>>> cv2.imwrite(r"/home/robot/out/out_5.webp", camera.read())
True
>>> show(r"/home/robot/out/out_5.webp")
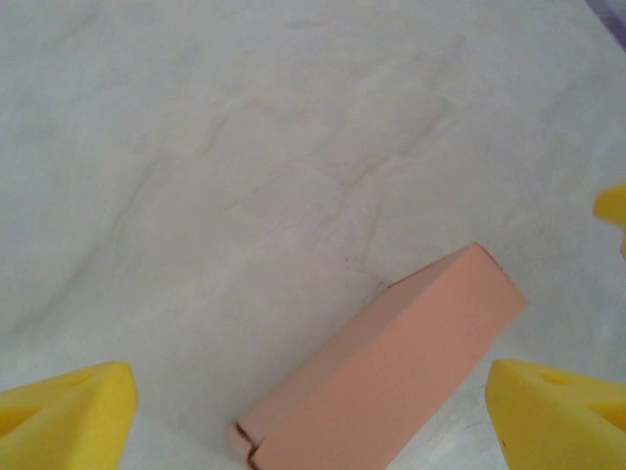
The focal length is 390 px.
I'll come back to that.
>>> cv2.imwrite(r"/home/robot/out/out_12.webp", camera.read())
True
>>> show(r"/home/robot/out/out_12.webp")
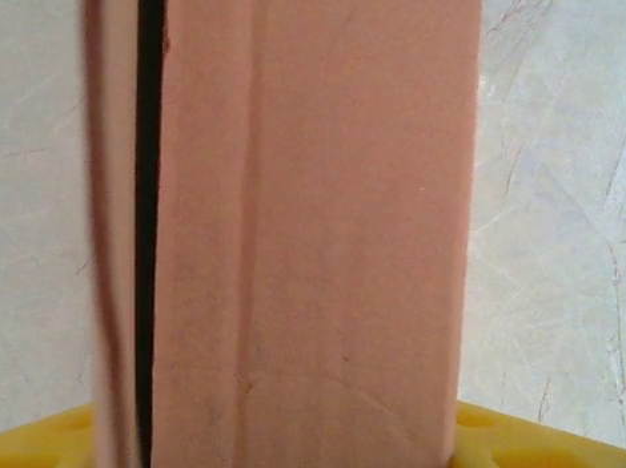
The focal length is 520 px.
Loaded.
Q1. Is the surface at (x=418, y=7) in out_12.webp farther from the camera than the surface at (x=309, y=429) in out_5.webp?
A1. No

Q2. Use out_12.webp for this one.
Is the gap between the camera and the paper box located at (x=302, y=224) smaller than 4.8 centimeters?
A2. No

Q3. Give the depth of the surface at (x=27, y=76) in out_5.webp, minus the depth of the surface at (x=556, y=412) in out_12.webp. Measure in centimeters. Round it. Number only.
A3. 8

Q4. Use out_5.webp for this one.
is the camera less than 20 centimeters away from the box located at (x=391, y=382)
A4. Yes

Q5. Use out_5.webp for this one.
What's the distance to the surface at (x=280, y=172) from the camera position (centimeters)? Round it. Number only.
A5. 30

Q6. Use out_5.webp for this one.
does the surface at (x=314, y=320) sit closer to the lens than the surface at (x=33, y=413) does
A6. No

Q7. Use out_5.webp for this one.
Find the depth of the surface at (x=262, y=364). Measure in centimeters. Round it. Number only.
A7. 25

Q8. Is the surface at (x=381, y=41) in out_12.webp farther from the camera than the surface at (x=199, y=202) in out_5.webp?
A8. No

